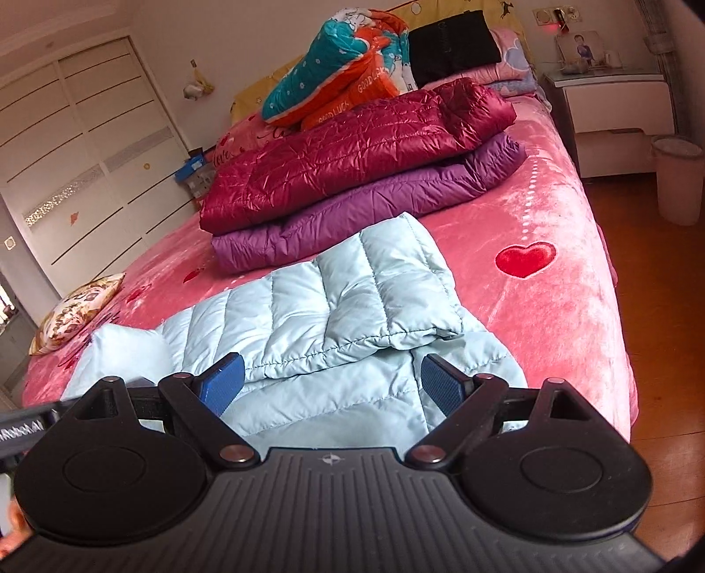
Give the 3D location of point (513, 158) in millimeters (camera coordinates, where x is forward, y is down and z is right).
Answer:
(382, -174, 238)

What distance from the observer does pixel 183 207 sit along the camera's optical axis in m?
2.525

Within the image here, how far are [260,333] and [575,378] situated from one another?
0.225 metres

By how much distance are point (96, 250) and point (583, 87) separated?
2950 mm

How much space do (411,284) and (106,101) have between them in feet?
9.747

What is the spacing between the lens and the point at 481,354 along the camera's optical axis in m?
0.180

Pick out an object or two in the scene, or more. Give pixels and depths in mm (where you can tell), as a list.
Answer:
- patterned cushion (74, 313): 724 mm
- bin (678, 176)
- pink bed (551, 308): 193 mm
- folded maroon jacket (353, 145): 423 mm
- nightstand (617, 114)

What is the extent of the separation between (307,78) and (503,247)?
1.174m

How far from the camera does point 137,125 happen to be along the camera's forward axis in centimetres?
212.9

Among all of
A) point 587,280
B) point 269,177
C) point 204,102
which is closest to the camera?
point 587,280

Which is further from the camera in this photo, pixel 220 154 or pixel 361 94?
pixel 220 154

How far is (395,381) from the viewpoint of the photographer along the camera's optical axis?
0.611ft

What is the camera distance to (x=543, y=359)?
0.164 m

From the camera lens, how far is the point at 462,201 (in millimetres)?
401

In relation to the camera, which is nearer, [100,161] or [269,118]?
[269,118]

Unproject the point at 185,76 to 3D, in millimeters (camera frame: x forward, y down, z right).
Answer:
(2036, -1686, -1268)

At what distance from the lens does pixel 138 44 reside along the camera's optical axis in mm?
1923

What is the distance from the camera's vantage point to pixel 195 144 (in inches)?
97.37
